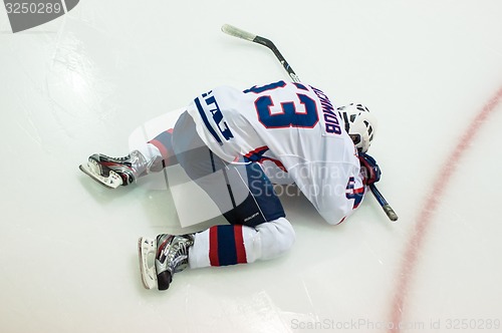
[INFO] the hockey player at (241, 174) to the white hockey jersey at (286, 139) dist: 0.9 ft
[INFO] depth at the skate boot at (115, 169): 13.8 ft
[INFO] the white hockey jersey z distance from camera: 13.0 ft
